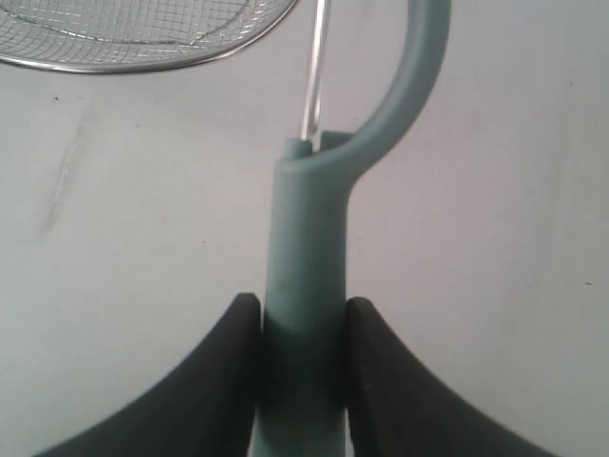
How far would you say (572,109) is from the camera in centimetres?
34.9

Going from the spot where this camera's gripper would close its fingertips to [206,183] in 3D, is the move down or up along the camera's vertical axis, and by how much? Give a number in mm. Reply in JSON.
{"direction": "up", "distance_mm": 49}

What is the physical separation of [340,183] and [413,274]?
239 mm

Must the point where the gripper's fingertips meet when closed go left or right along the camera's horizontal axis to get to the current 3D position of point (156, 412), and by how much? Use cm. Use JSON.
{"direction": "left", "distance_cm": 2.0}

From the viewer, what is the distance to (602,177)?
344 mm

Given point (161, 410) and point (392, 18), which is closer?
point (161, 410)

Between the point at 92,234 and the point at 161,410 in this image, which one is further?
the point at 92,234

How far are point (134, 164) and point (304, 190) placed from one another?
0.858 feet

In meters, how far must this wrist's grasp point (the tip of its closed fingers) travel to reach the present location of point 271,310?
0.016

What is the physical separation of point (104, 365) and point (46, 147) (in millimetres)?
158

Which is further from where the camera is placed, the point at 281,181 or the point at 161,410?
the point at 281,181

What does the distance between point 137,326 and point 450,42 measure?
0.999 feet

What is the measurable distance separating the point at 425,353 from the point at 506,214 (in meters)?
0.114

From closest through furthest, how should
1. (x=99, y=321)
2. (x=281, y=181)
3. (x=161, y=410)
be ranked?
(x=161, y=410) → (x=281, y=181) → (x=99, y=321)

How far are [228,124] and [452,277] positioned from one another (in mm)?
194

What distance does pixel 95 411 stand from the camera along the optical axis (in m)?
0.317

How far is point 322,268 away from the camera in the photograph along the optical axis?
0.351 ft

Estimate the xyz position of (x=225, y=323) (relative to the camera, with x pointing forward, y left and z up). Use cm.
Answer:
(9.8, 1.6, -2.4)

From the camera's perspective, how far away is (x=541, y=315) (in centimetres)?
33.1

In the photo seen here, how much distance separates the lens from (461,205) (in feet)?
1.112

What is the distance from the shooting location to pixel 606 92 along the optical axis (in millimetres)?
351

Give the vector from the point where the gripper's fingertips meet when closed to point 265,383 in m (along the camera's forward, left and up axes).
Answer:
(-0.013, 0.008, -0.008)

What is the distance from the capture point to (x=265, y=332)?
10.8cm

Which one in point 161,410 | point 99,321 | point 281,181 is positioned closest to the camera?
point 161,410

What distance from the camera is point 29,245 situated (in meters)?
0.329

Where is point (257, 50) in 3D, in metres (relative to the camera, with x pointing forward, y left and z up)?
(0.349, 0.034, 0.116)

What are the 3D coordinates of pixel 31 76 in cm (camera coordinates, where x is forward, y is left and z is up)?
(34.4, 19.7, 9.5)
